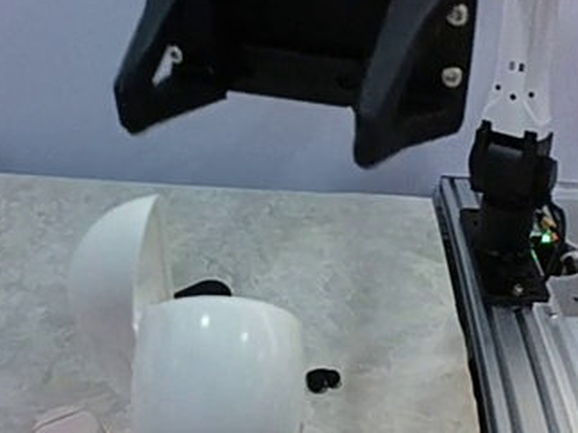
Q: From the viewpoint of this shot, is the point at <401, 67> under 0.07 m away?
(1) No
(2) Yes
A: 1
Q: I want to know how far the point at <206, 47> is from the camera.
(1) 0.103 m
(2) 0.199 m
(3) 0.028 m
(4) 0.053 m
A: 2
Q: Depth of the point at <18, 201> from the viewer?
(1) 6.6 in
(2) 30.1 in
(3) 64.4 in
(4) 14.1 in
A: 2
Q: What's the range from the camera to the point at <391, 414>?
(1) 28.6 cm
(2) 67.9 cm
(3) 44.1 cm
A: 3
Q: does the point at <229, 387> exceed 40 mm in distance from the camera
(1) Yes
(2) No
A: 1
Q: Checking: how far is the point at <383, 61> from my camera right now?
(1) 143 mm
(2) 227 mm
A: 1
